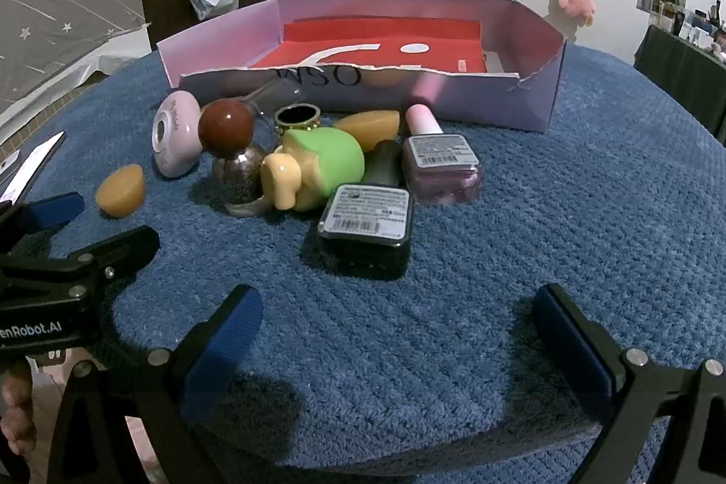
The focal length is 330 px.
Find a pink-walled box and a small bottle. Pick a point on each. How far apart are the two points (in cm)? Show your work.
Pink-walled box: at (212, 61), depth ≈ 27.7 cm
Small bottle: at (442, 169), depth ≈ 14.2 cm
Difference in the image plane ≈ 24.7 cm
Depth difference = 27.7 - 14.2 = 13.5 cm
Distance = √(difference in the image plane² + depth difference²) = √(24.7² + 13.5²) = 28.1 cm
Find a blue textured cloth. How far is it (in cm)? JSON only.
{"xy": [427, 370], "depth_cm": 9.3}
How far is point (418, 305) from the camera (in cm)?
11.2
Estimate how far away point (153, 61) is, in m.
0.444
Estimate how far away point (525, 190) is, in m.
0.159
